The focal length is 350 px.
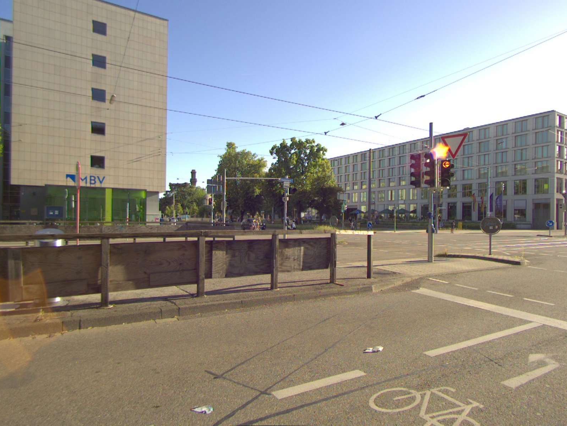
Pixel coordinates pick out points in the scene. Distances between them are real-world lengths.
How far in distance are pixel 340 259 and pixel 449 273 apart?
3.46 meters

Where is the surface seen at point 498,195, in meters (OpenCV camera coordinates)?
(44.46, -3.51, 73.78)

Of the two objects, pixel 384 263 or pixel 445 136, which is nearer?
pixel 384 263

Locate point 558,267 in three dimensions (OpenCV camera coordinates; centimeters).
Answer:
(831, 157, 1082)

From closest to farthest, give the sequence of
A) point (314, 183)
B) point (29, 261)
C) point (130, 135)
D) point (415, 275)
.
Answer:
point (29, 261) → point (415, 275) → point (130, 135) → point (314, 183)

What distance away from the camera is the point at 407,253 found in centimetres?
1434

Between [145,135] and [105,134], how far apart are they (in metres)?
4.02

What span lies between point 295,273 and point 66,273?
4.92 meters

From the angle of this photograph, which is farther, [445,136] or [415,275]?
[445,136]

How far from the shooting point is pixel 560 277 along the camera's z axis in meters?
9.03

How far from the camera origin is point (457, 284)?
25.8 feet

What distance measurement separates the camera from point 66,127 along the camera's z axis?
33.7m

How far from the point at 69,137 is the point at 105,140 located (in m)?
3.20

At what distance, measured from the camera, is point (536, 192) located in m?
73.5

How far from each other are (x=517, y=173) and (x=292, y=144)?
49.1 metres

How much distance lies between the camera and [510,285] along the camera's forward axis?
7874 millimetres

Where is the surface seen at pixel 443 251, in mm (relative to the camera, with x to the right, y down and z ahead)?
(6245, 1471, 13889)

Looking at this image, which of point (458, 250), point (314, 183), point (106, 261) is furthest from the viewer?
point (314, 183)

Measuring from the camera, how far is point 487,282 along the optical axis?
8.20 metres

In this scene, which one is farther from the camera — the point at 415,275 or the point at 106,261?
the point at 415,275

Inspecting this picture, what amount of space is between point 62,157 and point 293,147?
42.8m

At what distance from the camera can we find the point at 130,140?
36.9m

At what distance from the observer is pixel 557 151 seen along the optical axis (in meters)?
73.6
